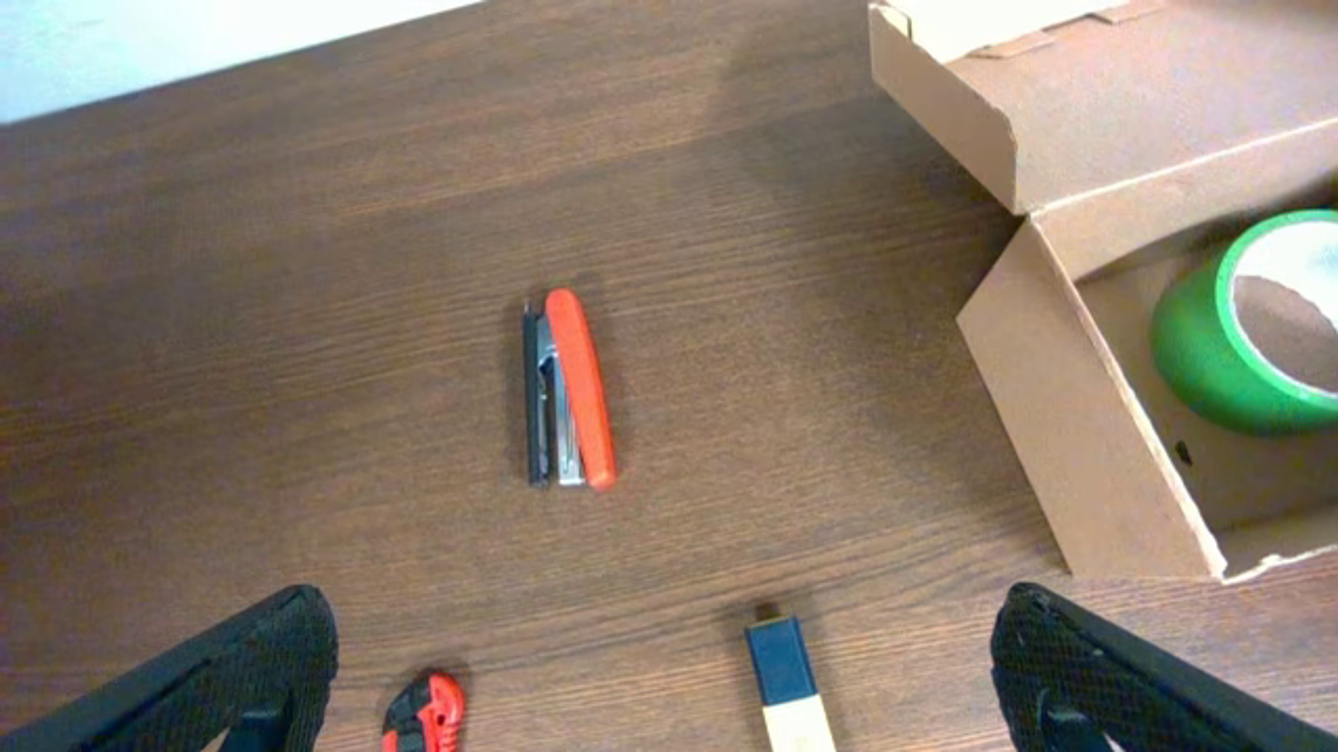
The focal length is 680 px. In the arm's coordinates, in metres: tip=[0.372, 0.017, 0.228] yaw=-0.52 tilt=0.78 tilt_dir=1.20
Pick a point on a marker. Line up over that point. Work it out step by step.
Marker: at (791, 700)
Going straight down, the gripper lands at: (738, 607)
Error right in the image ~ 0.022 m
Error up in the image ~ -0.038 m
Image right, in the arm's axes = (cos(yaw), sin(yaw)) = (cos(-0.52), sin(-0.52)) = (0.868, -0.497)
Image up, in the arm's axes = (-sin(yaw), cos(yaw)) = (0.497, 0.868)
Move = error right * image right + error up * image up = 0.022 * (0.868, -0.497) + (-0.038) * (0.497, 0.868) = (0.000, -0.044) m
Target = tip + move = (0.372, 0.017) + (0.000, -0.044) = (0.372, -0.027) m
Distance to move = sqrt(0.000**2 + (-0.044)**2) = 0.044 m
Lined up before moving (within 0.02 m)? 0.044 >= 0.02, so no
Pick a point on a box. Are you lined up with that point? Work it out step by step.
Box: at (1140, 126)
Going straight down, the gripper lands at: (738, 607)
Error right in the image ~ 0.169 m
Error up in the image ~ 0.188 m
Image right, in the arm's axes = (cos(yaw), sin(yaw)) = (cos(-0.52), sin(-0.52)) = (0.868, -0.497)
Image up, in the arm's axes = (-sin(yaw), cos(yaw)) = (0.497, 0.868)
Move = error right * image right + error up * image up = 0.169 * (0.868, -0.497) + 0.188 * (0.497, 0.868) = (0.240, 0.079) m
Target = tip + move = (0.372, 0.017) + (0.240, 0.079) = (0.612, 0.096) m
Distance to move = sqrt(0.240**2 + 0.079**2) = 0.253 m
Lined up (within 0.02 m)? 0.253 >= 0.02, so no
